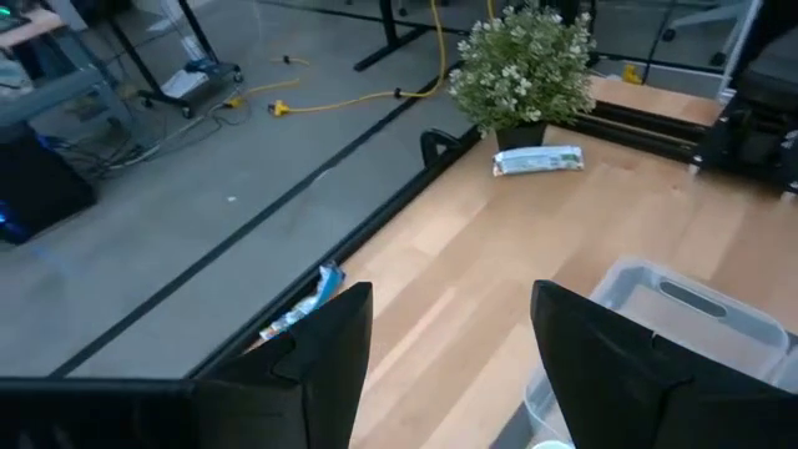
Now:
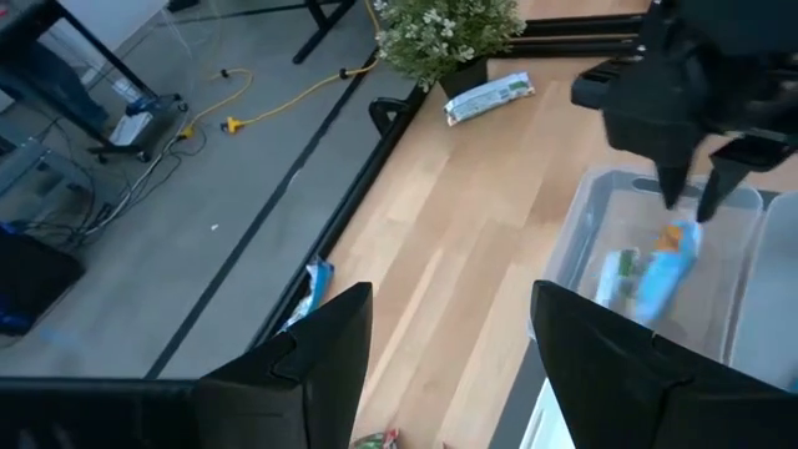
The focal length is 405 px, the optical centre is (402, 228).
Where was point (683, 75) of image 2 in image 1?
moved
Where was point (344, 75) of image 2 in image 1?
[398, 94]
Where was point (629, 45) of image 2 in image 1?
[686, 151]
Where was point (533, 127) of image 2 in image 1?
[574, 201]
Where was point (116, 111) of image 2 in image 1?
[176, 64]
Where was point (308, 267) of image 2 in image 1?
[321, 268]
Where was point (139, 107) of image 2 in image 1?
[198, 67]
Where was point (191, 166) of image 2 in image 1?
[228, 135]
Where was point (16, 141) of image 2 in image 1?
[77, 64]
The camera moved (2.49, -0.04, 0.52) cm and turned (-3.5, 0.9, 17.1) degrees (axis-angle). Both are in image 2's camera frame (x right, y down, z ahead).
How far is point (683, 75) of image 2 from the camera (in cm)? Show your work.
Same point in image 1: it moved, so can't triangulate
Depth ≈ 22.0 cm
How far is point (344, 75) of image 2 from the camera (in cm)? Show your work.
Same point in image 1: (398, 94)
Lens distortion: small
With the camera's turn undone = (398, 94) rotated by (3.5, -0.9, -17.1) degrees = (348, 74)
Disparity in x = 348 − 344 = 4 px, too small to triangulate
Depth ≈ 261.8 cm
